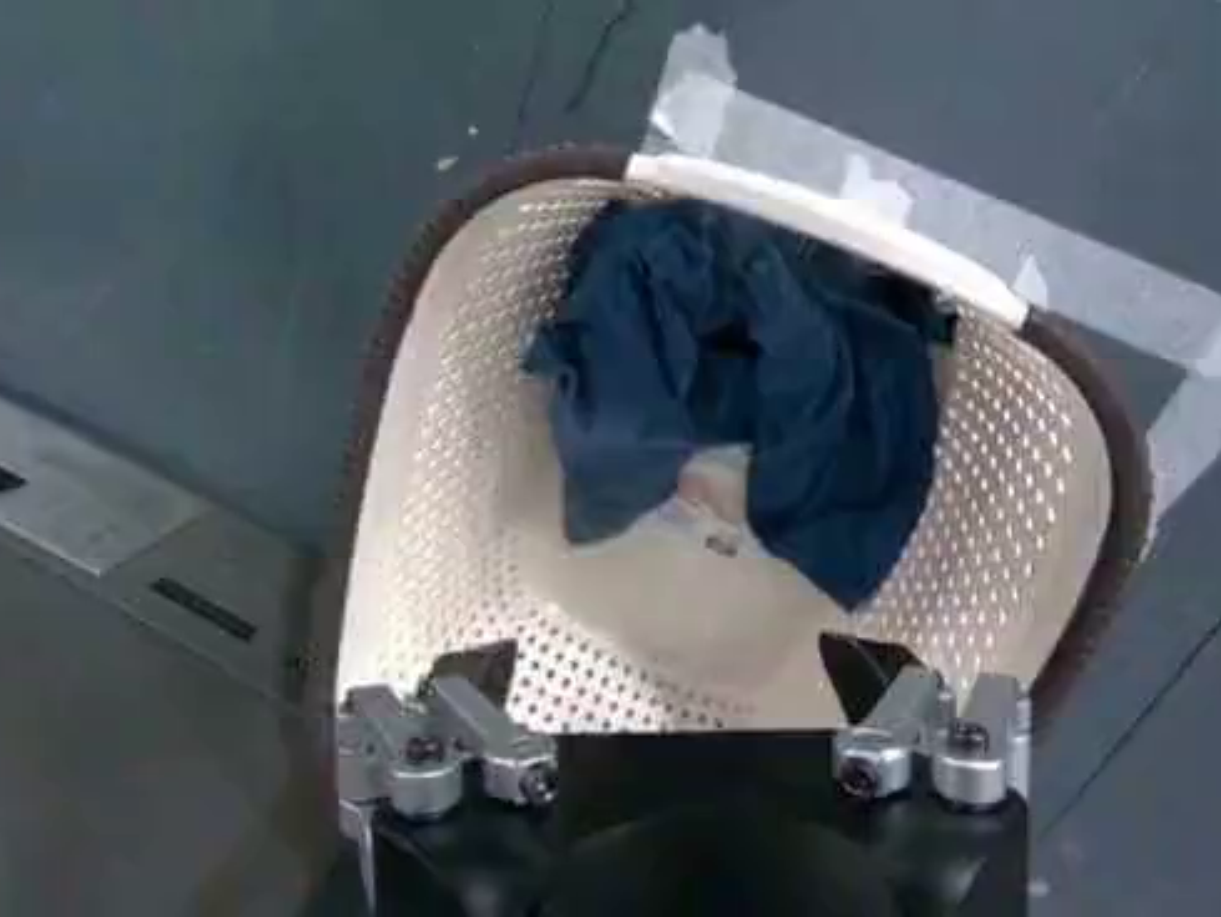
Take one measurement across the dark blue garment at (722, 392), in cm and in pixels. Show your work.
Physical size ≈ 21.5 cm
Edges: (529, 346), (933, 443)
Size in the image = sqrt((933 - 529)^2 + (443 - 346)^2) = 415 px
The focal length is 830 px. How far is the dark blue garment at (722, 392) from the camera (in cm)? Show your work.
Depth = focal length * physical size / size in the image = 830 * 21.5 / 415 = 43.0 cm
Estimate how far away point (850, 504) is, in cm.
46.4
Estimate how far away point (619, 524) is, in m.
0.515
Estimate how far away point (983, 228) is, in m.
0.440
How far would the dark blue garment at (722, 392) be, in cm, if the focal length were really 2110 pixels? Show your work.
Depth = focal length * physical size / size in the image = 2110 * 21.5 / 415 = 109.3 cm
